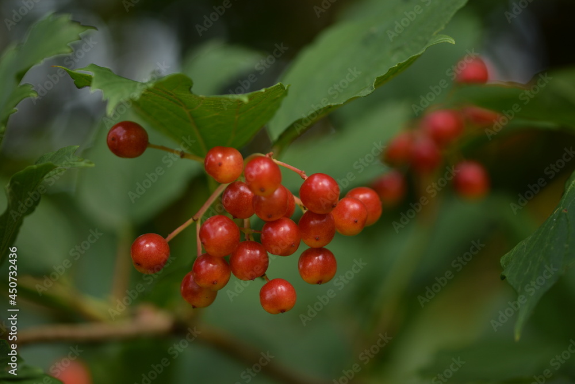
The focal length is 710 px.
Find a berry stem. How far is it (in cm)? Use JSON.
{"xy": [198, 212], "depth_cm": 16.0}
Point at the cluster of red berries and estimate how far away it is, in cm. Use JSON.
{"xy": [241, 206], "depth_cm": 15.0}
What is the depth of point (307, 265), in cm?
15.7
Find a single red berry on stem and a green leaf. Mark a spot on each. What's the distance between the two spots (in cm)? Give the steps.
Single red berry on stem: pixel (149, 253), depth ≈ 15.5 cm
Green leaf: pixel (187, 107), depth ≈ 15.5 cm
Offset in the image plane ≈ 3.3 cm
Depth offset = 15.5 - 15.5 = 0.0 cm
Straight-line distance = √(offset in the image plane² + depth offset²) = √(3.3² + 0.0²) = 3.3 cm
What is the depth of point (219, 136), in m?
0.165
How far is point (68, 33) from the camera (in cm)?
16.6
